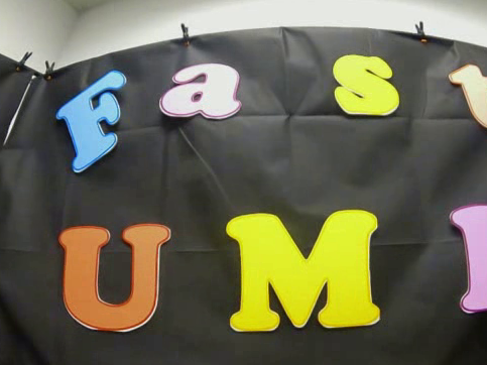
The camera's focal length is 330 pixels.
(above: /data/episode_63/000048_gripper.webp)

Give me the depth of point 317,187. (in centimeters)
I'd say 70.8 centimeters.
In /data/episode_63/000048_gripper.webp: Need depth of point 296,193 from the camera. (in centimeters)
Depth: 70.4 centimeters.
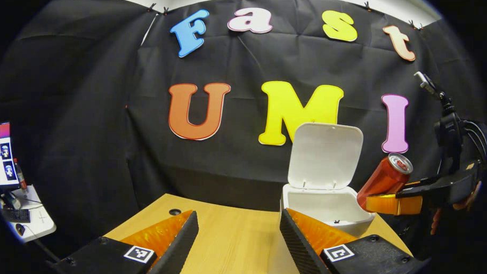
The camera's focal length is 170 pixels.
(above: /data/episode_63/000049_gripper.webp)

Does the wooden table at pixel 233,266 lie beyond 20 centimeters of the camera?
Yes
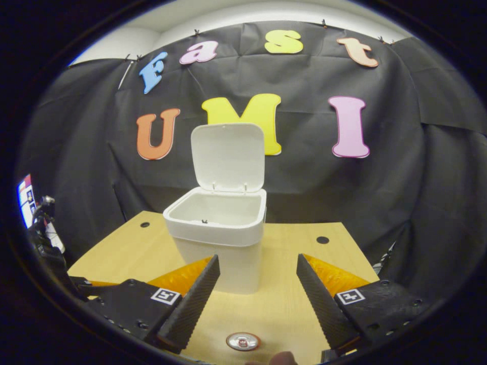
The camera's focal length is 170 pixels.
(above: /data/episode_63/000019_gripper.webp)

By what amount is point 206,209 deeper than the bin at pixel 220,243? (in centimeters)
Close to 17.9 centimeters.
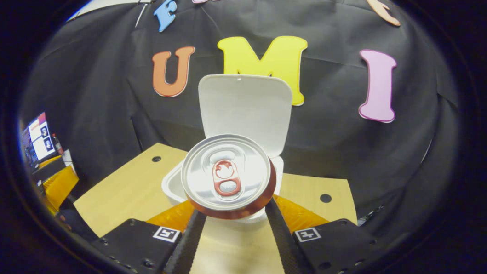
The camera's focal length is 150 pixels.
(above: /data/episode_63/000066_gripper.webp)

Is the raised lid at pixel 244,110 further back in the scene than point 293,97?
No
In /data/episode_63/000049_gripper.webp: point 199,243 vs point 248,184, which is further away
Looks like point 248,184.
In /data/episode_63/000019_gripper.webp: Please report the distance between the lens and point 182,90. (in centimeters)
It's about 66.6 centimeters away.
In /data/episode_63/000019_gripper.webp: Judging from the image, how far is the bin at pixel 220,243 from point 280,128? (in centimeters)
The distance is about 53.5 centimeters.
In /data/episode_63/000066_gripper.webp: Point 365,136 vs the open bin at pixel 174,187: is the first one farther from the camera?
Yes
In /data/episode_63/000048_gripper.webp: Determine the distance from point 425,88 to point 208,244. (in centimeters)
It's about 76.9 centimeters.
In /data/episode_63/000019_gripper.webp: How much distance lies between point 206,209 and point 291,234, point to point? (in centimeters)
Approximately 38.8 centimeters.
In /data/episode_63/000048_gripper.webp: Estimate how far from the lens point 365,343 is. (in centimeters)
That's 56.9 centimeters.
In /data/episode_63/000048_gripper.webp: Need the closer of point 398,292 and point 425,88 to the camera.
Closer: point 398,292
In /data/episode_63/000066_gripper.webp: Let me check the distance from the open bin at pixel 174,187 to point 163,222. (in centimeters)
Best guess: 18.0 centimeters.
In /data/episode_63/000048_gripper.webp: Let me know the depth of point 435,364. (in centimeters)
53.0 centimeters, roughly.
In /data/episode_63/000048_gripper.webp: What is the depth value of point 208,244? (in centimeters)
Point 208,244 sits about 66.9 centimeters away.
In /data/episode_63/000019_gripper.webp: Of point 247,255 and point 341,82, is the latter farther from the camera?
Yes
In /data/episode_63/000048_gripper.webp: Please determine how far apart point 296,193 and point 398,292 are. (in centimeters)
roughly 33.6 centimeters
